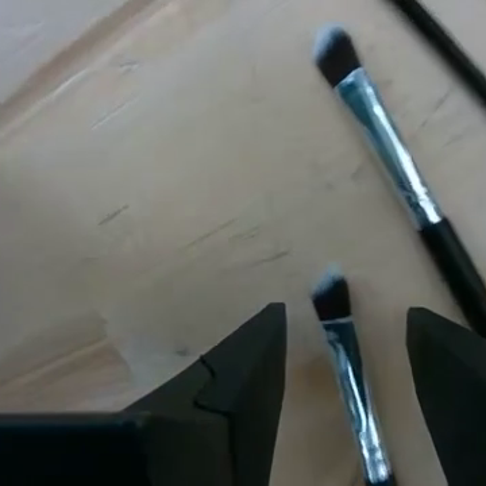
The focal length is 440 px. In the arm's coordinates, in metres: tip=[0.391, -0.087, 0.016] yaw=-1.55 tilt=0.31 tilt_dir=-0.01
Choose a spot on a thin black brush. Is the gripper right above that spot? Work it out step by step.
Thin black brush: at (353, 371)
Going straight down, the gripper lands at: (348, 323)
Offset right in the image ≈ 0.001 m
Offset up in the image ≈ -0.012 m
Image right, in the arm's axes = (cos(yaw), sin(yaw)) = (cos(-1.55), sin(-1.55)) = (0.021, -1.000)
Image up, in the arm's axes = (-sin(yaw), cos(yaw)) = (1.000, 0.021)
Move = offset right × image right + offset up × image up = 0.001 × (0.021, -1.000) + (-0.012) × (1.000, 0.021) = (-0.012, -0.001) m
Goal = tip + move = (0.391, -0.087) + (-0.012, -0.001) = (0.379, -0.088) m
Distance to move = √((-0.012)² + (-0.001)²) = 0.012 m
Lined up (within 0.02 m)? 0.012 < 0.02, so yes
